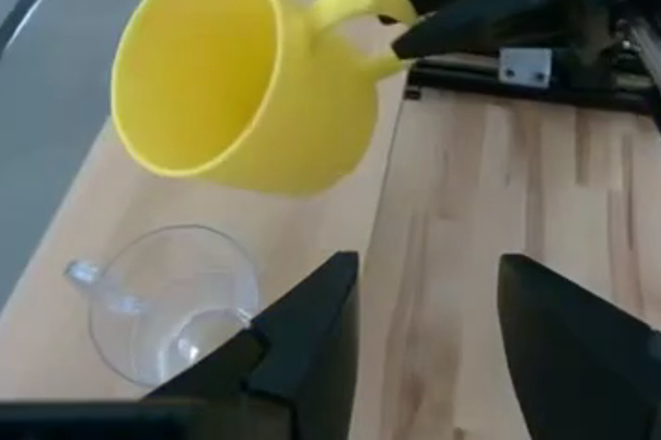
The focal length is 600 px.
Operator: fingertips to the yellow mug, full move in tool frame pls
Use a full sentence.
Robot: The end effector reaches the yellow mug with its fingertips after moving 6.9 cm left, 0.6 cm up and 16.5 cm forward.
